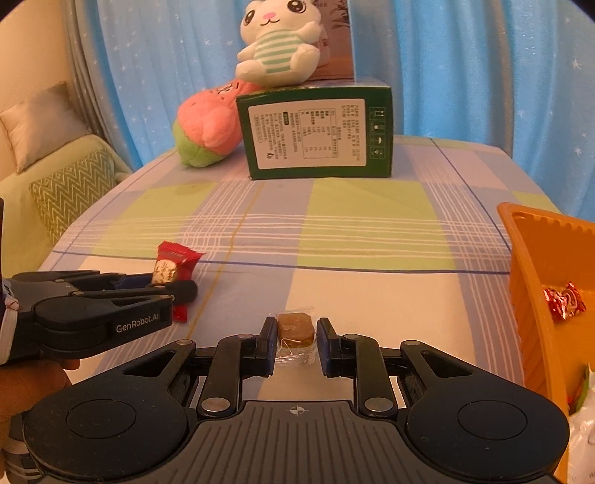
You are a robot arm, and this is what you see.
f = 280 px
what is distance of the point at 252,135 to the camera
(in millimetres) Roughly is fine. Around 358 millimeters.
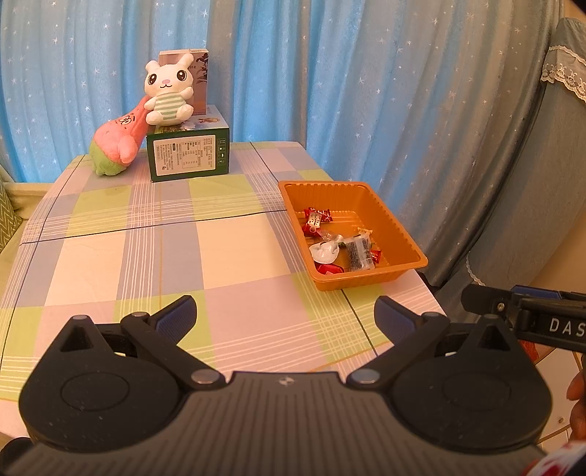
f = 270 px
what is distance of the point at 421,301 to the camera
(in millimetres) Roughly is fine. Around 441 millimeters.
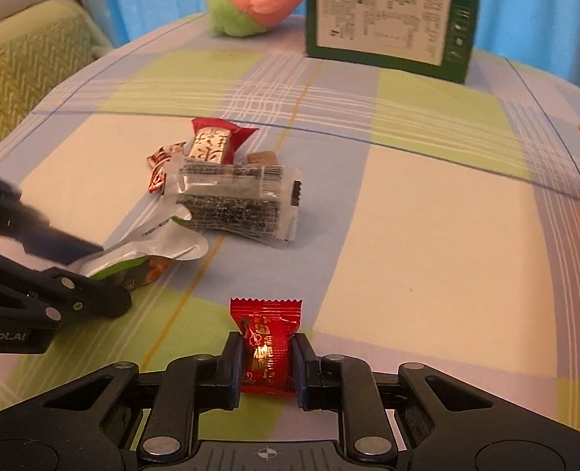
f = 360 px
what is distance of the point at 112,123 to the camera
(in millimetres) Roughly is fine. Around 326 millimeters.
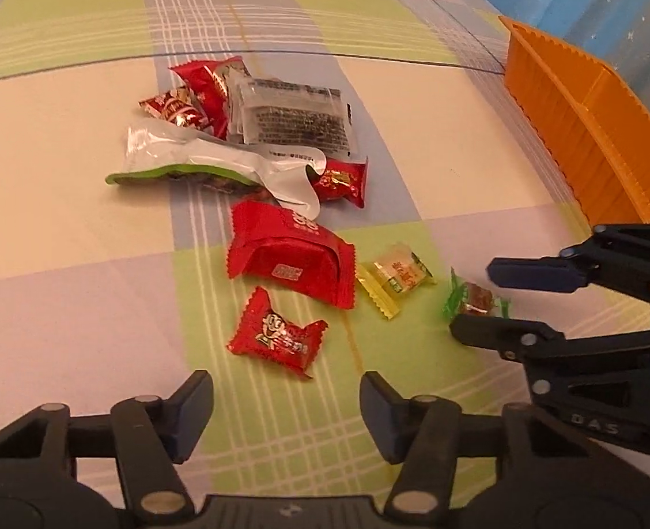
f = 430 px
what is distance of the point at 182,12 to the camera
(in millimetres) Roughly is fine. Around 319 millimeters.
